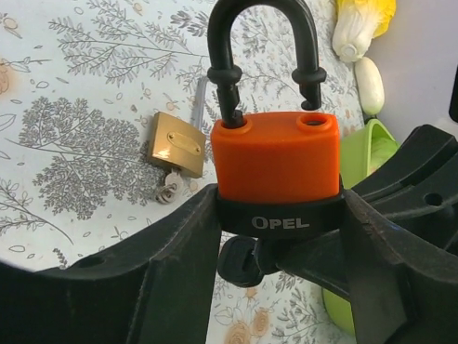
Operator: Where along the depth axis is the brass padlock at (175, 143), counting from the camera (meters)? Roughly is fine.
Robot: That's 0.32 m.
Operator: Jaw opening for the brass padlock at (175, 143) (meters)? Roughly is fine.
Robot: I'd estimate 0.06 m.
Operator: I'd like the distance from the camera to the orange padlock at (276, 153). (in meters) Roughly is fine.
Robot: Depth: 0.12 m.
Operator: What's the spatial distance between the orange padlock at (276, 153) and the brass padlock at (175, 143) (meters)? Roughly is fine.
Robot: My estimate is 0.23 m.
